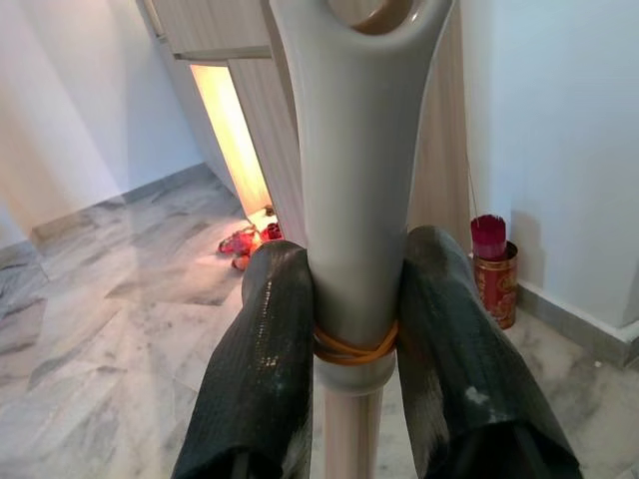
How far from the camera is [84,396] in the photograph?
1.232 m

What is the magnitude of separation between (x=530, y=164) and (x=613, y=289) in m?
0.318

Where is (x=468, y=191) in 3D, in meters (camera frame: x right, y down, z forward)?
(0.401, -0.130, 1.112)

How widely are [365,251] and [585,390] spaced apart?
1.041 meters

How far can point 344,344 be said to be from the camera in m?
0.088

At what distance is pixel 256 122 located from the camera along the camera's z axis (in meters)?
1.087

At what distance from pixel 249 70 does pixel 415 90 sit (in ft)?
3.256

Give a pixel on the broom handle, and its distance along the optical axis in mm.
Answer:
(351, 201), 70 mm

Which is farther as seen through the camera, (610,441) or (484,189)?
(484,189)

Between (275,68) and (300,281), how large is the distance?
32.27 inches

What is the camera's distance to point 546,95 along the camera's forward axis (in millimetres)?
812

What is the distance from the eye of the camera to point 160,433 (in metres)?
1.057

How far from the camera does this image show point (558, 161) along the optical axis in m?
0.843

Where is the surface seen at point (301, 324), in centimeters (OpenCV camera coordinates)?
(-0.4, 1.5, 7.1)

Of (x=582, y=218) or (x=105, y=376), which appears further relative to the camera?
(x=105, y=376)

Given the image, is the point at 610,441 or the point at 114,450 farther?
the point at 114,450

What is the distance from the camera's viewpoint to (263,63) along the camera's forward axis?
866 mm

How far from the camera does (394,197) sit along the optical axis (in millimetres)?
71
